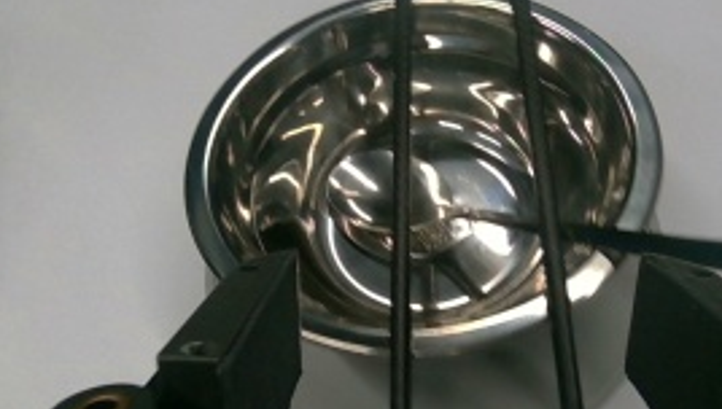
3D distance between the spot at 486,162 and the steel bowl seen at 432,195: 2.3 cm
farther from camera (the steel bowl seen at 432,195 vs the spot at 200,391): the steel bowl seen at 432,195
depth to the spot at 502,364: 17.5 cm
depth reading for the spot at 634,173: 15.3 cm
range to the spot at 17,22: 32.9 cm
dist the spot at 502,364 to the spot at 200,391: 12.8 cm
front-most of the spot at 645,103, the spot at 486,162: the spot at 645,103
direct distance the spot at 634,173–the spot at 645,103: 2.6 cm
